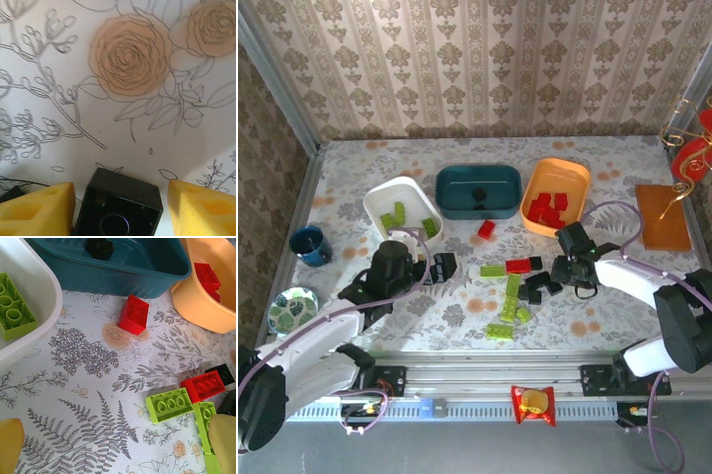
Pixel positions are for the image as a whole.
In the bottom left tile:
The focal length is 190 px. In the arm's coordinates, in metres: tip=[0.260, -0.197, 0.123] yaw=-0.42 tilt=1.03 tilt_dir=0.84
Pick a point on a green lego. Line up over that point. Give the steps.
Green lego: at (168, 405)
Going straight down, the gripper lands at: (64, 443)
Gap right in the image ≈ 0.120 m
Gap up in the image ≈ 0.044 m
Image right, in the arm's axes = (cos(yaw), sin(yaw)) = (cos(-0.42), sin(-0.42)) = (0.913, -0.408)
Image up, in the arm's axes = (-sin(yaw), cos(yaw)) = (0.408, 0.913)
Move = gap right · image right + gap up · image up = 0.120 · (0.913, -0.408) + 0.044 · (0.408, 0.913) = (0.128, -0.009) m
New position = tip + move = (0.260, -0.197) + (0.128, -0.009) = (0.388, -0.206) m
Length of the move = √(0.128² + (-0.009)²) = 0.128 m
Lined up already (within 0.02 m)? 0.128 ≥ 0.02, so no
